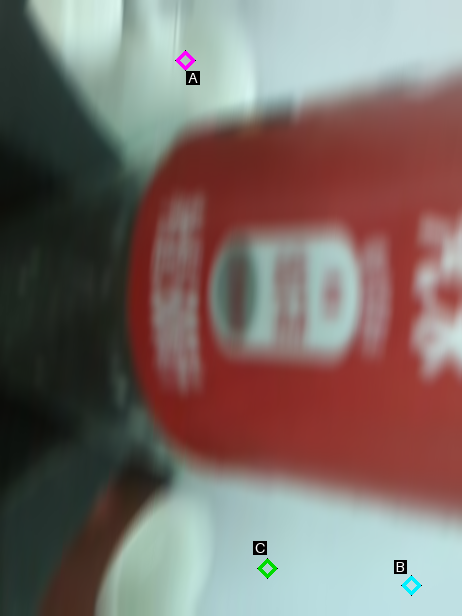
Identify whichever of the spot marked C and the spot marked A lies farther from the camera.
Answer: The spot marked C is further.
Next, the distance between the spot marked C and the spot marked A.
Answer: About 402mm.
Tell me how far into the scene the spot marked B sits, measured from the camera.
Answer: Roughly 348mm from the viewpoint.
